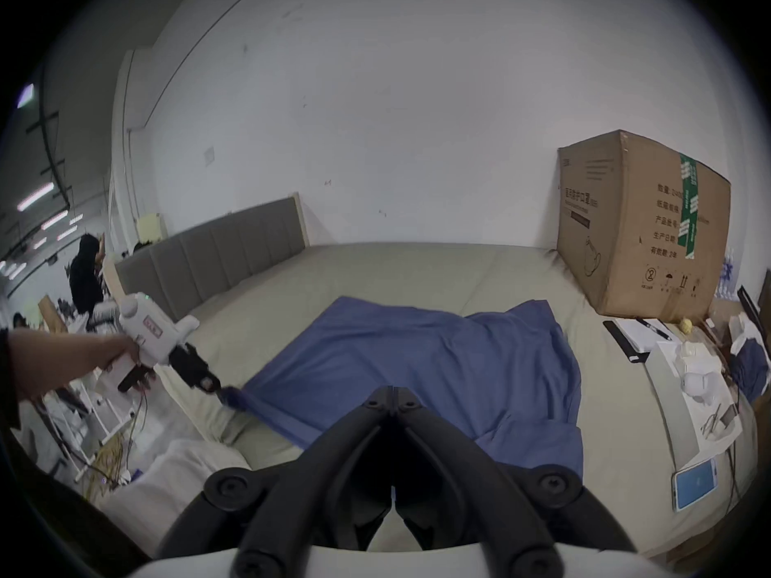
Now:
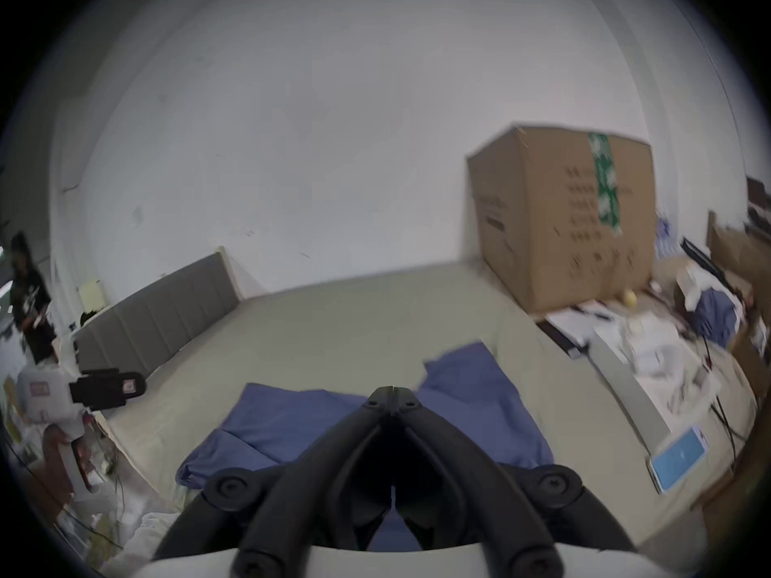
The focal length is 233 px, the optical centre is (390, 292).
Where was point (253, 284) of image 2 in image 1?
[323, 233]
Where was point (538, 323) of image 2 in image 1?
[606, 321]
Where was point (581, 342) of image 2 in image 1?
[642, 349]
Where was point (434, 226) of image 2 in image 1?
[516, 208]
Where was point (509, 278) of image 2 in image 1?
[584, 275]
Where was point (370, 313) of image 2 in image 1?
[446, 279]
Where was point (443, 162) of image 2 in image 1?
[535, 147]
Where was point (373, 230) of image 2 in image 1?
[455, 200]
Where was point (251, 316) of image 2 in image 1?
[315, 263]
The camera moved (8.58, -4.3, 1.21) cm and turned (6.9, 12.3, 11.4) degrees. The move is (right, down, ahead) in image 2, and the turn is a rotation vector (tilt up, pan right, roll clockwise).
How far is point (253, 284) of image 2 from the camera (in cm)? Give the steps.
In image 1: (323, 233)
Lens distortion: too large to triangulate
Depth ≈ 133.7 cm
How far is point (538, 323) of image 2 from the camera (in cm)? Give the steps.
In image 1: (606, 321)
Lens distortion: too large to triangulate
Depth ≈ 55.0 cm
